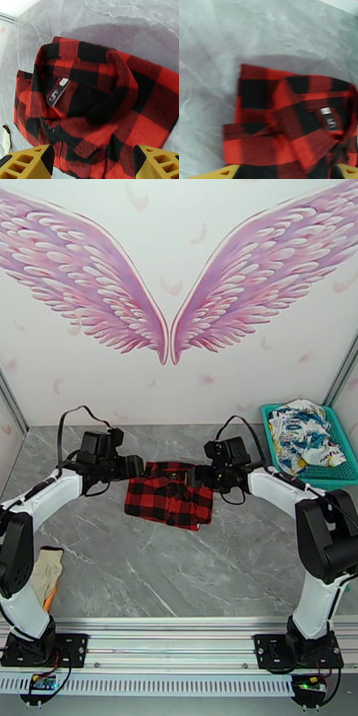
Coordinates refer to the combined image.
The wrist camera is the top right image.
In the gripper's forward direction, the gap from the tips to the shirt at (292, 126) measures 8.6 centimeters.
